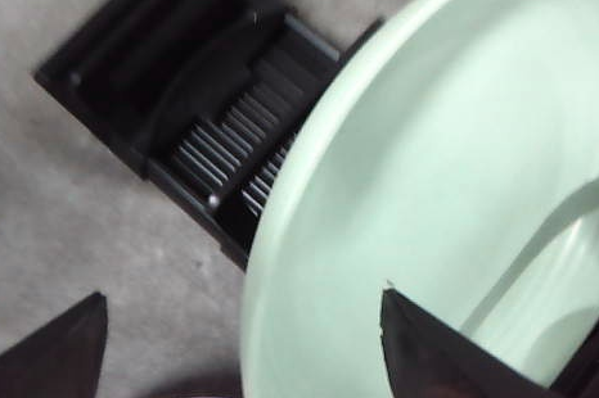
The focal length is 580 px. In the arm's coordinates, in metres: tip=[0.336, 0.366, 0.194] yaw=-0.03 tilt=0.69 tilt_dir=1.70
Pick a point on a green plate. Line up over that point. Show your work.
Green plate: at (462, 172)
Where the gripper would land: (257, 317)
Gap right in the image ~ 0.067 m
Gap up in the image ~ 0.054 m
Image right, in the arm's axes = (cos(yaw), sin(yaw)) = (cos(-0.03), sin(-0.03)) = (1.000, -0.030)
Image up, in the arm's axes = (-sin(yaw), cos(yaw)) = (0.030, 1.000)
Move = gap right * image right + gap up * image up = 0.067 * (1.000, -0.030) + 0.054 * (0.030, 1.000) = (0.069, 0.052) m
Goal = tip + move = (0.336, 0.366) + (0.069, 0.052) = (0.405, 0.418) m
Length of the move = sqrt(0.069**2 + 0.052**2) = 0.086 m
Lined up before moving (within 0.02 m)? 0.086 >= 0.02, so no
